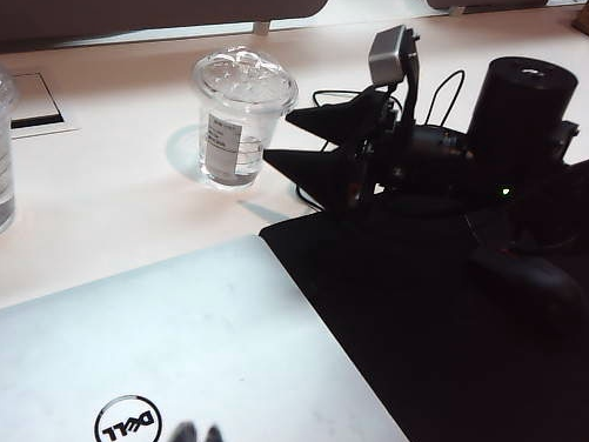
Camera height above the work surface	351 millimetres.
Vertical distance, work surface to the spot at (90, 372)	19 millimetres.
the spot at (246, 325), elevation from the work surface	19 millimetres.
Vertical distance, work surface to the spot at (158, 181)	0 millimetres.
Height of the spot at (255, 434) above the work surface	19 millimetres.
